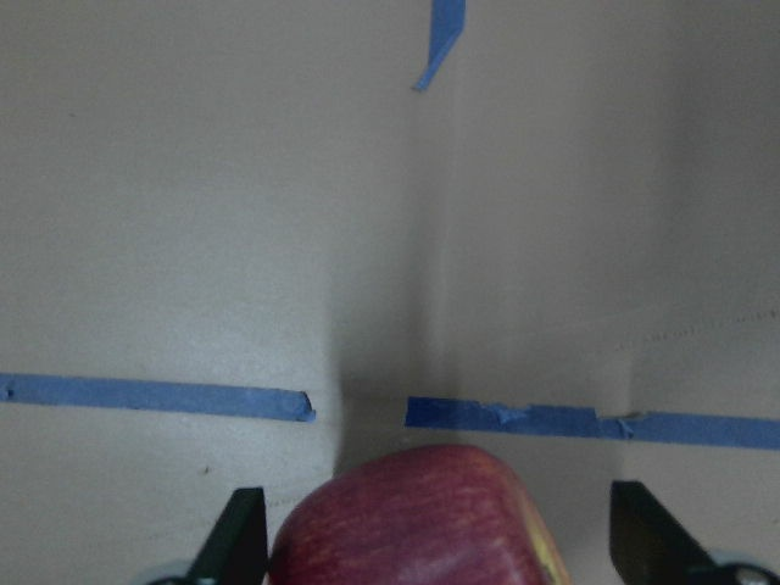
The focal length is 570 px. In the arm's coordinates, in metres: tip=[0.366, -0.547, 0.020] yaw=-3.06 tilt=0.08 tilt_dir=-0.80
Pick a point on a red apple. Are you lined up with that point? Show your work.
Red apple: pixel (443, 514)
Spot straight below the gripper: (434, 496)
Error right in the image: about 0.001 m
Error up in the image: about 0.004 m
Image right, in the arm's axes = (cos(yaw), sin(yaw)) = (cos(-3.06), sin(-3.06)) = (-0.997, -0.082)
Image up, in the arm's axes = (-sin(yaw), cos(yaw)) = (0.082, -0.997)
Move = error right * image right + error up * image up = 0.001 * (-0.997, -0.082) + 0.004 * (0.082, -0.997) = (-0.001, -0.004) m
New position = tip + move = (0.366, -0.547) + (-0.001, -0.004) = (0.365, -0.551) m
Distance to move = sqrt((-0.001)^2 + (-0.004)^2) = 0.004 m
Lined up (within 0.02 m)? 0.004 < 0.02, so yes
